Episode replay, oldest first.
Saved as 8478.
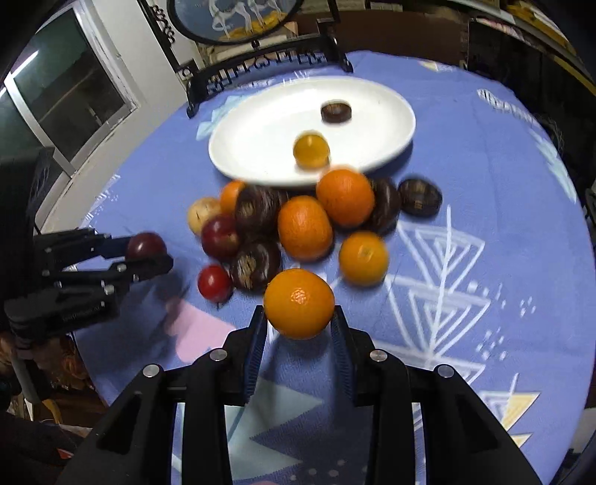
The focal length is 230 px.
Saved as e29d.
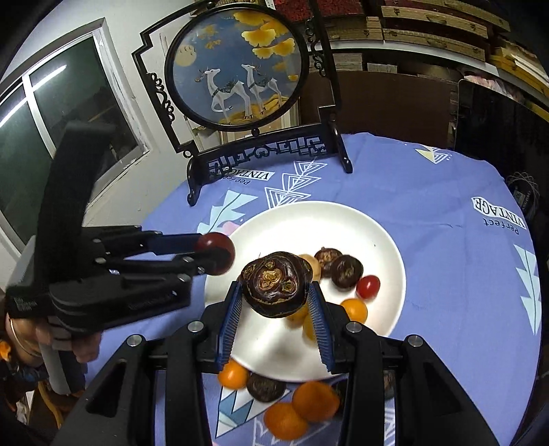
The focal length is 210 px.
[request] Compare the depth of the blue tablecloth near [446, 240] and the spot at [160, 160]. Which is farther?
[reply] spot at [160, 160]
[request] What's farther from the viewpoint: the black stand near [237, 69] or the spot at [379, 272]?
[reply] black stand near [237, 69]
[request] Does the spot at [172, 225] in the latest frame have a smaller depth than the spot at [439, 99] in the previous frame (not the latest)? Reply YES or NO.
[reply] NO.
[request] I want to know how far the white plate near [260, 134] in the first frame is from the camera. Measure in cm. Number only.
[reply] 27.6
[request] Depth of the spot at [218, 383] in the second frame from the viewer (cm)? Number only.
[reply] 20.3
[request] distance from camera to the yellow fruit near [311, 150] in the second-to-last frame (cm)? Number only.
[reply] 19.6
